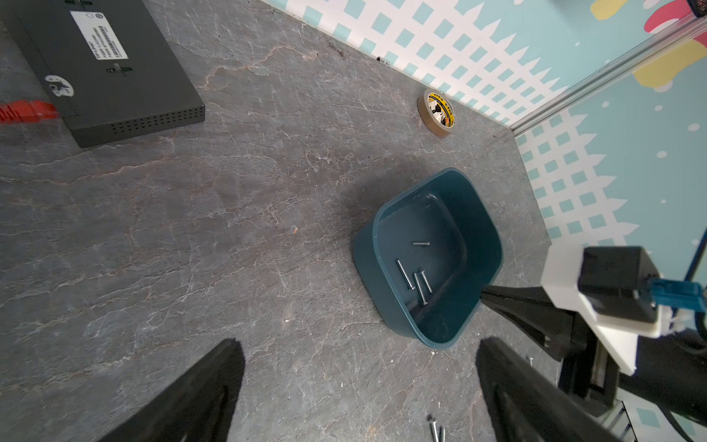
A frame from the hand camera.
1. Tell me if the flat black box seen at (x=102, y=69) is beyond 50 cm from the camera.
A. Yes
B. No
B. No
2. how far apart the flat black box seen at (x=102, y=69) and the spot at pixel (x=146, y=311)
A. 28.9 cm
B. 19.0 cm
B. 19.0 cm
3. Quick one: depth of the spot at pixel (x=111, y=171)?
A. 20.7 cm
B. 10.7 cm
A. 20.7 cm
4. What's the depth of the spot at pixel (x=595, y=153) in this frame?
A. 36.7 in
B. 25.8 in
B. 25.8 in
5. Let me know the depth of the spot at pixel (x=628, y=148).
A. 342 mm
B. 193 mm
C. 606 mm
C. 606 mm
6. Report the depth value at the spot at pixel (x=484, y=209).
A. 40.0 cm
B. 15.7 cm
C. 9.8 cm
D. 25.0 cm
A. 40.0 cm
